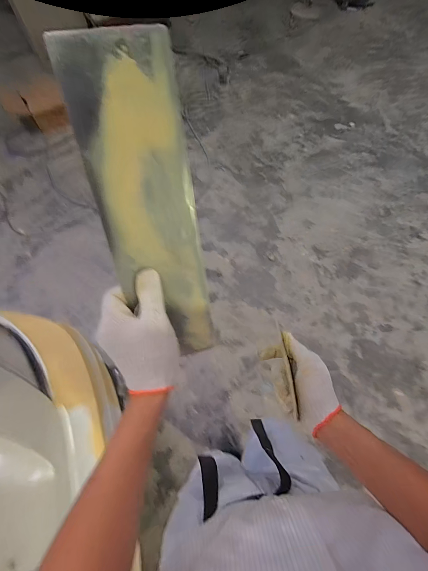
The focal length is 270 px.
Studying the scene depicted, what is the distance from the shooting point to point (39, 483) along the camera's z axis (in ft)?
1.986

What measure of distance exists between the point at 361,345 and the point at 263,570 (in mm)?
1496

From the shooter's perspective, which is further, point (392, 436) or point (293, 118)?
point (293, 118)

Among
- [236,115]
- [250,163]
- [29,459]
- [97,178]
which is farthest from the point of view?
[236,115]

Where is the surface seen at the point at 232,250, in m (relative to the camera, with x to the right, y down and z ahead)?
(0.127, -0.233, 1.797)

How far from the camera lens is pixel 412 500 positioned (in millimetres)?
299

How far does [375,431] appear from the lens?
4.536ft

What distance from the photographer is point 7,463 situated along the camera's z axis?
558 millimetres

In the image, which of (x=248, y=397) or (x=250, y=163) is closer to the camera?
(x=248, y=397)

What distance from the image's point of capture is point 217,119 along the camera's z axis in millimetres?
2275

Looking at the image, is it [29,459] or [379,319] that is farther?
[379,319]

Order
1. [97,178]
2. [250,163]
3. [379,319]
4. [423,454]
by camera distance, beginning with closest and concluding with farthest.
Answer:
1. [97,178]
2. [423,454]
3. [379,319]
4. [250,163]

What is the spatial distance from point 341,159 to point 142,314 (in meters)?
2.407

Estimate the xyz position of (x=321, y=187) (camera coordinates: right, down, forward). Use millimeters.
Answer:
(807, -735, 2015)

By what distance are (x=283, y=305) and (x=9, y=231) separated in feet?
6.153

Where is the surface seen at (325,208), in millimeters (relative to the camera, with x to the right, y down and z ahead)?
(801, -553, 1923)

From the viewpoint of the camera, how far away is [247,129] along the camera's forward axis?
7.453 ft

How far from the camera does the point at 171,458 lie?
1.298 metres

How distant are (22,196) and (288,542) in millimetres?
2451

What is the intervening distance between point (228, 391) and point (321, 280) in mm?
889

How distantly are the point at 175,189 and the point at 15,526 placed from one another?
71.4 centimetres

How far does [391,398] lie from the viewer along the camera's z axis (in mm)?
1408

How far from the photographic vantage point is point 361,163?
6.894ft
